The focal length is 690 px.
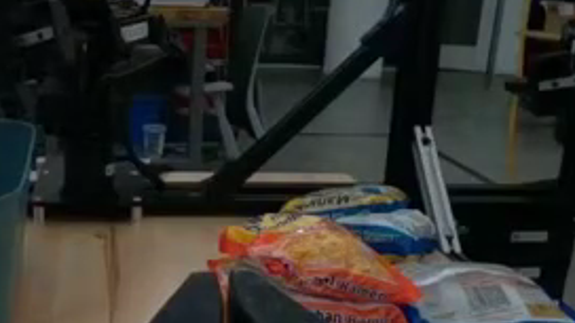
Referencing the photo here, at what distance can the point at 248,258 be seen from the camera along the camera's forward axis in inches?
20.16

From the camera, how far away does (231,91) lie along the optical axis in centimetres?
331.8

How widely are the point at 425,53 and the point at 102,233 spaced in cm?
40.1

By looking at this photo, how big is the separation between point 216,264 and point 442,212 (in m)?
0.284

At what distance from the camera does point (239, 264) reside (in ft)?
1.707

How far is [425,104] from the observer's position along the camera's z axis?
2.625 feet

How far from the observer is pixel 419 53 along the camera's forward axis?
78.5cm

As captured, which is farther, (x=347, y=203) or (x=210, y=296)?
(x=347, y=203)

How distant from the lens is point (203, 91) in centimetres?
315.4

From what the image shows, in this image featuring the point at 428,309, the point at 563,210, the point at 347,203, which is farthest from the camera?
the point at 563,210

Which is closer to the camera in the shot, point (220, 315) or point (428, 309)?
point (220, 315)

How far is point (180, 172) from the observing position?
0.899 m

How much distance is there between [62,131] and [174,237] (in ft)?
0.555

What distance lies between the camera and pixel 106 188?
29.16 inches

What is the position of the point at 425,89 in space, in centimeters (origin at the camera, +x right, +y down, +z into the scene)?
(14.8, -7.9, 79.6)

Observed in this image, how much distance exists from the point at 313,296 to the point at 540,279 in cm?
47.2

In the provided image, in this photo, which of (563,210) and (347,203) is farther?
(563,210)

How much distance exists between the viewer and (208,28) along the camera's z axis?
304.3 cm

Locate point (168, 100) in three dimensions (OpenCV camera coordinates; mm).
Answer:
(-551, -280, 3100)

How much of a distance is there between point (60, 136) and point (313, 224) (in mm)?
339

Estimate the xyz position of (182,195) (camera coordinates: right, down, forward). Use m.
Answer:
(-0.123, 0.039, 0.785)

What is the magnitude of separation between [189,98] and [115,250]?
8.243ft

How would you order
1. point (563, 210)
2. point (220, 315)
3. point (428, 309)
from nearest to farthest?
point (220, 315)
point (428, 309)
point (563, 210)
